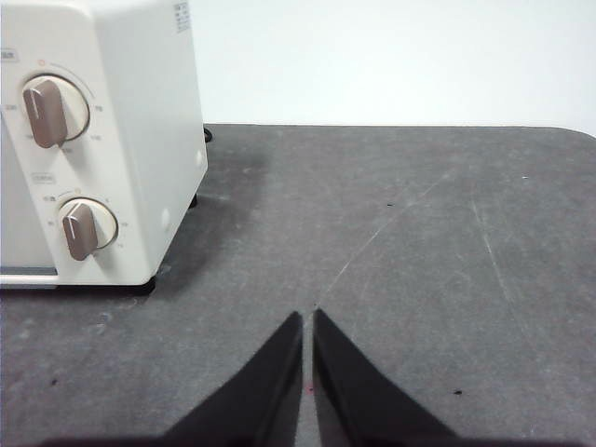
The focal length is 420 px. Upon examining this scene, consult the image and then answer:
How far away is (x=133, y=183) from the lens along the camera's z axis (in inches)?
10.46

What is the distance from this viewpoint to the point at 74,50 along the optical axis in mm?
221

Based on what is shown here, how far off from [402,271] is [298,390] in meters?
0.275

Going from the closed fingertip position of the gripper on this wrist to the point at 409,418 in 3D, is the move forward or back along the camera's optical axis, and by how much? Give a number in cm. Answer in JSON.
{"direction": "back", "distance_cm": 5.4}

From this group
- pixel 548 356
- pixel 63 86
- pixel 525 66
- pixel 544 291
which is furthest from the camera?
pixel 525 66

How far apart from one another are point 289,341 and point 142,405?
19.2cm

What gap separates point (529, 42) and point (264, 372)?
2.419 feet

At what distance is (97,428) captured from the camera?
0.769ft

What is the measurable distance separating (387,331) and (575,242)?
0.785 ft

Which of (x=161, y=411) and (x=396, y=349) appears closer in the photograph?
(x=161, y=411)

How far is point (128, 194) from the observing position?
0.266 m

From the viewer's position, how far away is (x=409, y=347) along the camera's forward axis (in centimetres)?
29.0

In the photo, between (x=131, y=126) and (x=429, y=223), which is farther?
(x=429, y=223)

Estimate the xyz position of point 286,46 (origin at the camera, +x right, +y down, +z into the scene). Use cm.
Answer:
(-3.0, -27.6, 65.9)

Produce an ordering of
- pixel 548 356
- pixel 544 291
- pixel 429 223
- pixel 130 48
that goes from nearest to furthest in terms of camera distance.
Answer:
pixel 130 48 → pixel 548 356 → pixel 544 291 → pixel 429 223

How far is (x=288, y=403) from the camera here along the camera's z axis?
90mm

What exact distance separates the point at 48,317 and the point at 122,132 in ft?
0.519

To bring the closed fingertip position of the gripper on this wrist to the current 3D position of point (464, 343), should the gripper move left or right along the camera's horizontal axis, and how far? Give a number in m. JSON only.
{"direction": "right", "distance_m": 0.110}

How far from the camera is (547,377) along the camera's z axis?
271 mm

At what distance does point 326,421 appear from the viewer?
95 mm

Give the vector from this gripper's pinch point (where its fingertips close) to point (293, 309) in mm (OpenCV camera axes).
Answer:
(-10, 37, 198)

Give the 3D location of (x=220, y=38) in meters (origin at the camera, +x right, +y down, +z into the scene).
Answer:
(-0.132, -0.285, 0.653)

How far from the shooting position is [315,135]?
2.232ft

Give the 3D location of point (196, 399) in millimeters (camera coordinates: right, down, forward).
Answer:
(-65, 106, 252)

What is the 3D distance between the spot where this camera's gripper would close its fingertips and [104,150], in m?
0.188

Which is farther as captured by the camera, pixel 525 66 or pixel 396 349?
pixel 525 66

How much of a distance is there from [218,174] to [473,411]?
1.298 feet
